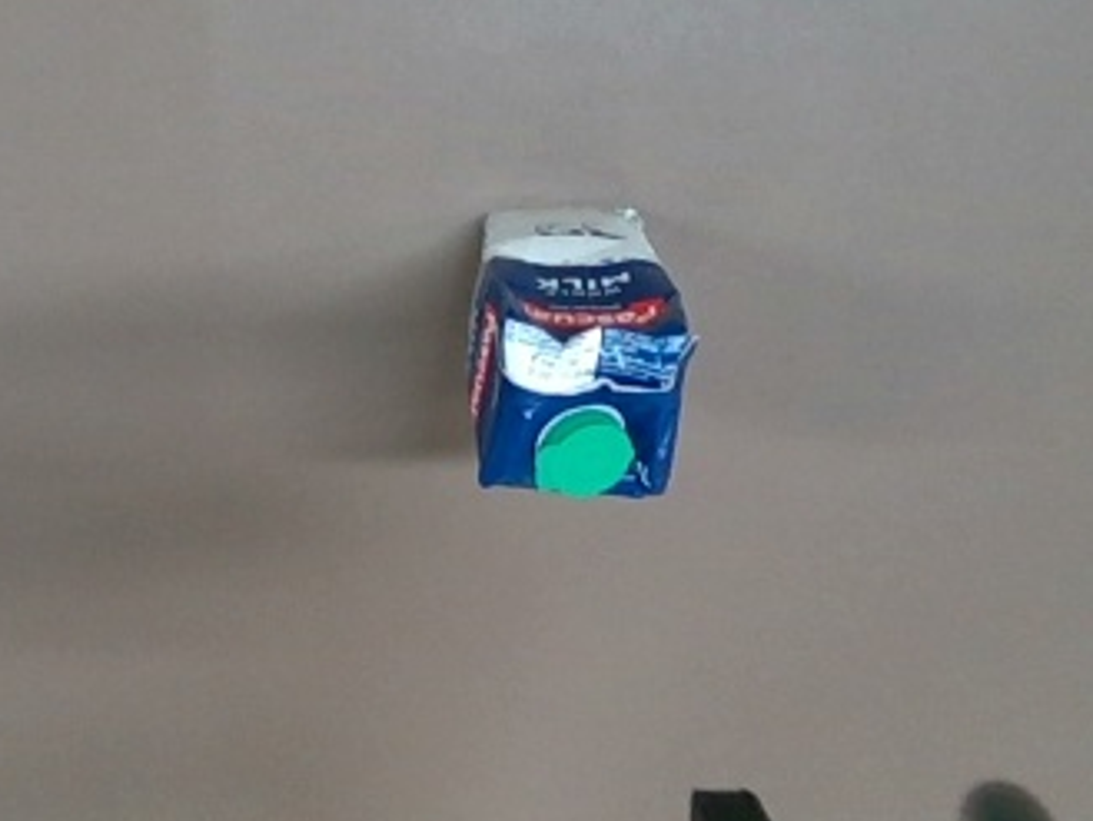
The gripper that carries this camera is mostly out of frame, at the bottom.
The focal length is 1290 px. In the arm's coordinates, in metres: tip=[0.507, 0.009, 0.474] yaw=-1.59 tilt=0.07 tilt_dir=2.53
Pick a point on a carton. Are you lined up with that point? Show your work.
Carton: pixel (583, 397)
Where the gripper would land: (403, 299)
Error right in the picture ≈ 0.066 m
Error up in the picture ≈ -0.007 m
Picture right, in the arm's axes = (cos(yaw), sin(yaw)) = (cos(-1.59), sin(-1.59)) = (-0.019, -1.000)
Picture up, in the arm's axes = (-sin(yaw), cos(yaw)) = (1.000, -0.019)
Move = error right · picture right + error up · picture up = 0.066 · (-0.019, -1.000) + (-0.007) · (1.000, -0.019) = (-0.008, -0.066) m
Target = tip + move = (0.507, 0.009) + (-0.008, -0.066) = (0.499, -0.057) m
Distance to move = √((-0.008)² + (-0.066)²) = 0.066 m
Lined up (within 0.02 m)? 0.066 ≥ 0.02, so no
